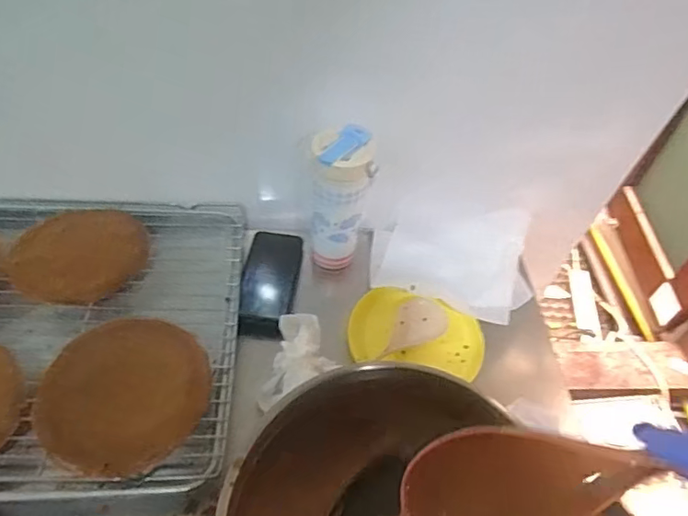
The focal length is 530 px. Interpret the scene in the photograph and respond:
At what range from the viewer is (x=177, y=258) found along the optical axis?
2.583 ft

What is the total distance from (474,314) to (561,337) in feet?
3.634

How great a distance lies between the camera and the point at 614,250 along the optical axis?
1730mm

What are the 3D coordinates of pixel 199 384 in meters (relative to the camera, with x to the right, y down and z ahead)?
(-0.162, 0.141, 0.596)

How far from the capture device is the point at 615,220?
173.3cm

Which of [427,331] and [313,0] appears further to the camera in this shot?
[313,0]

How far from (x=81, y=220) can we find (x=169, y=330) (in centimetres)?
24.2

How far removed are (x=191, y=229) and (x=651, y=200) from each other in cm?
149.0

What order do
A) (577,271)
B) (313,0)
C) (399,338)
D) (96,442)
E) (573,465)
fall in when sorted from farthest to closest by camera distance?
(577,271)
(313,0)
(399,338)
(96,442)
(573,465)

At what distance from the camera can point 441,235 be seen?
0.825 m

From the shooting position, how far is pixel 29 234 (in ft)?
2.312

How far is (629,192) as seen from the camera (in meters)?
1.667

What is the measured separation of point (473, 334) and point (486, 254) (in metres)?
0.144

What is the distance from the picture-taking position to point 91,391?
0.593 metres

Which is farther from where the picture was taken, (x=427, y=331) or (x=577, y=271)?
(x=577, y=271)

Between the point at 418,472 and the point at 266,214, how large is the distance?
641mm

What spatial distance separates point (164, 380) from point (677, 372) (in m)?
1.374

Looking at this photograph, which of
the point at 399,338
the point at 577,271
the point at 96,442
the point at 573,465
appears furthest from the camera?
the point at 577,271

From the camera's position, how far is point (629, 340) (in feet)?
5.131

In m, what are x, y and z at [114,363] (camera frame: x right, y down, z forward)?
(-0.261, 0.119, 0.607)

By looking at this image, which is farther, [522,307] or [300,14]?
[300,14]

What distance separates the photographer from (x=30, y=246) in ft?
2.296

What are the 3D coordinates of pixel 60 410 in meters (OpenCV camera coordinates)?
(-0.308, 0.165, 0.583)
